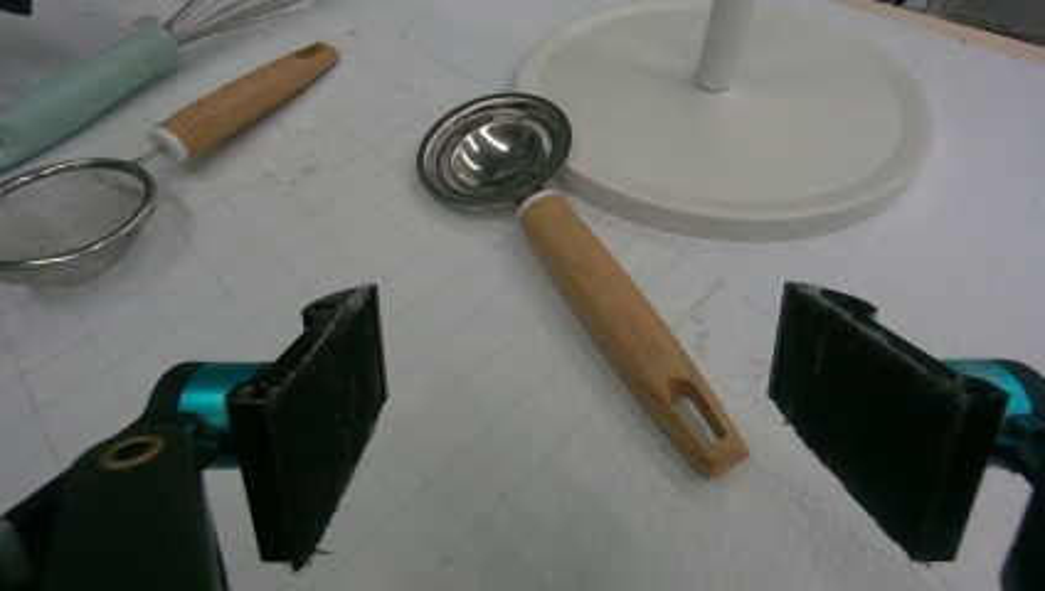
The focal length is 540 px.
Prompt: If this photo were rotated a quarter turn clockwise, which part would the pale mint-green cylindrical utensil handle at (45, 116) end up in, bottom or top?
Response: top

Prompt: Cropping away the upper part of the picture bit by bit, which of the wooden handle at (629, 331) or the pale mint-green cylindrical utensil handle at (45, 116) is the last to remain?
Response: the wooden handle

Prompt: If a caption for this image read 'the pale mint-green cylindrical utensil handle at (45, 116) is on the right, the wooden handle at (629, 331) is on the left', would the caption contain an error?
Response: yes

Prompt: Measuring distance in pixels from the image's bottom edge, which of the wooden handle at (629, 331) or the pale mint-green cylindrical utensil handle at (45, 116) is closer?
Response: the wooden handle

Prompt: Would the pale mint-green cylindrical utensil handle at (45, 116) need a longer hook than the wooden handle at (629, 331) to pull it in to the camera?
Response: yes

